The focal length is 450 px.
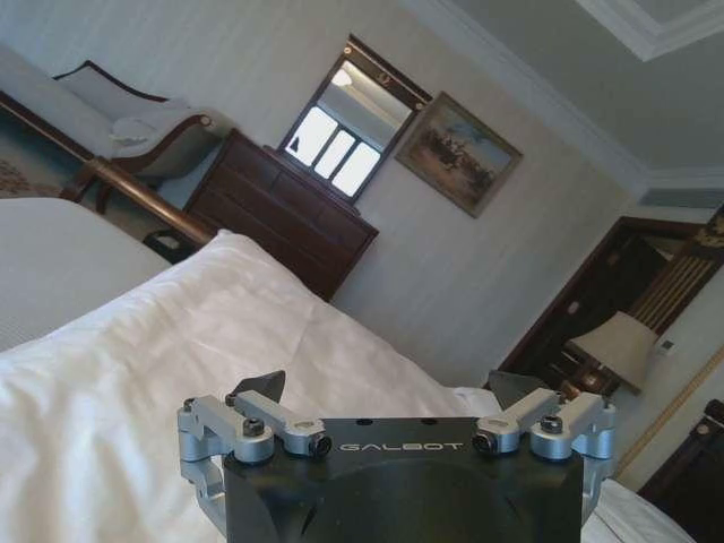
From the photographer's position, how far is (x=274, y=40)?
3187 mm

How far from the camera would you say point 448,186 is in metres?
3.47

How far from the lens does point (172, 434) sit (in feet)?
1.69

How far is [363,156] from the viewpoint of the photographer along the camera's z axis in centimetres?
337.2

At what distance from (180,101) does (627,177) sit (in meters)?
3.45

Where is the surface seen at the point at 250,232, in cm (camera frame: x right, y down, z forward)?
(-76.3, -30.4, 299.6)

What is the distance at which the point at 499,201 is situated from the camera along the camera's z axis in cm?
351.9

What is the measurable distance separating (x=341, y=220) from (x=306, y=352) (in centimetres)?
208.8

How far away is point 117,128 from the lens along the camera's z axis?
9.103 ft

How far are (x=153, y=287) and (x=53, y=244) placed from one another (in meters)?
0.42

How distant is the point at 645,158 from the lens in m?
3.40

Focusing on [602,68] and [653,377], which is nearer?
[653,377]

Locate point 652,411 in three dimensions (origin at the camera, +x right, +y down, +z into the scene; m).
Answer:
(1.476, 0.684, 2.274)

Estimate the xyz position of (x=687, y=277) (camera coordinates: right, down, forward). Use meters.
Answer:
(1.887, -0.001, 2.592)

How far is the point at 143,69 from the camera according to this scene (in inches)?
124.79

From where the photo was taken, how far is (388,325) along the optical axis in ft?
12.00

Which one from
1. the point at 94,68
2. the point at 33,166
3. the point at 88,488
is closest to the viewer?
the point at 88,488

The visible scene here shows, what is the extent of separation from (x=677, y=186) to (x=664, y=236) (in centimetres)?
41.5

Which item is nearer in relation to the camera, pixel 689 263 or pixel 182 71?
pixel 689 263

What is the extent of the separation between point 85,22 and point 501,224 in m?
3.36

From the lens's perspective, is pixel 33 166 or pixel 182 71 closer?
pixel 33 166

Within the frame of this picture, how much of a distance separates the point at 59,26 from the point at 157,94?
76.5 centimetres

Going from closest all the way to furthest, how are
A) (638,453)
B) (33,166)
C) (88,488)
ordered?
1. (88,488)
2. (638,453)
3. (33,166)
